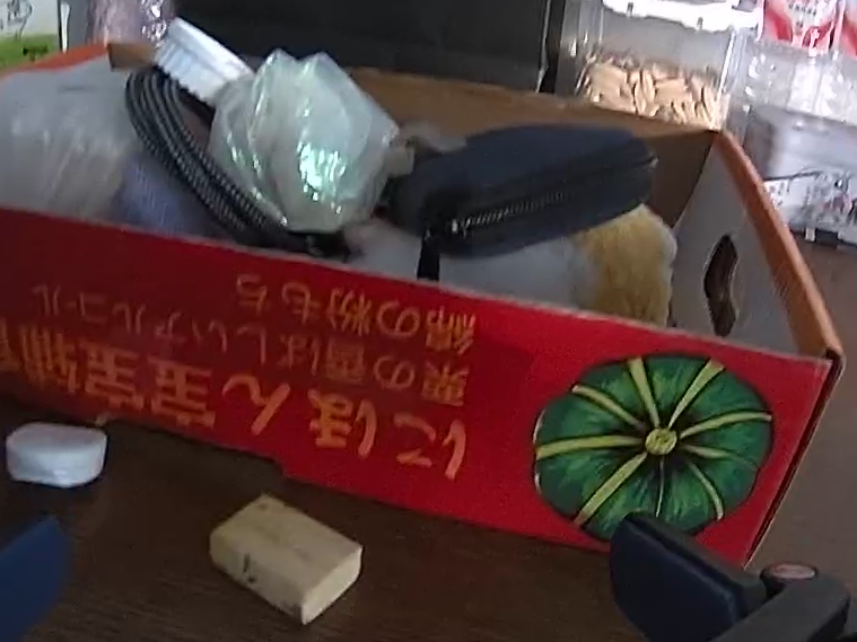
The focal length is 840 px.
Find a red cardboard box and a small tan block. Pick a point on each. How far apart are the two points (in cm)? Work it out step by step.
Red cardboard box: pixel (509, 414), depth ≈ 20.0 cm
Small tan block: pixel (278, 552), depth ≈ 19.4 cm
Offset in the image plane ≈ 6.4 cm
Depth offset = 20.0 − 19.4 = 0.6 cm
Distance = √(offset in the image plane² + depth offset²) = √(6.4² + 0.6²) = 6.4 cm
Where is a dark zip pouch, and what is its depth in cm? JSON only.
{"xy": [509, 191], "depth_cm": 21.7}
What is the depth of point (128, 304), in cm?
21.9
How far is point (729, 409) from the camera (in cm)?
18.2
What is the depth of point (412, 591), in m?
0.200
